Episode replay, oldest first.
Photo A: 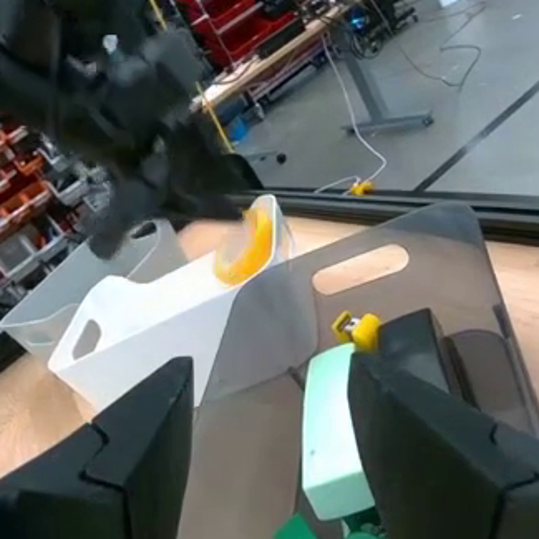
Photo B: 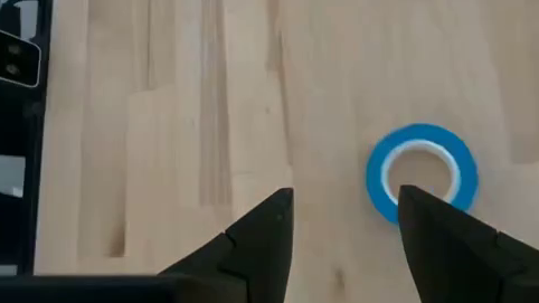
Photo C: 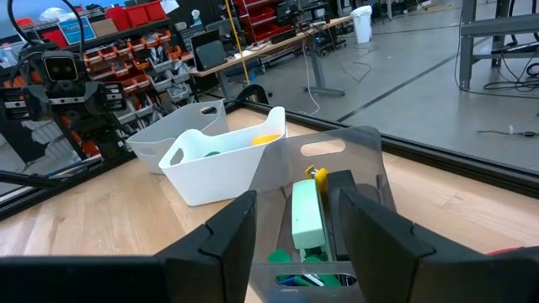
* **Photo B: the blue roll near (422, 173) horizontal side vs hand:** right
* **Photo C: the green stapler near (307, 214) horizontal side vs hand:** right
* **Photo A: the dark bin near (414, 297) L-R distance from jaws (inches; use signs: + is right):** +3.9
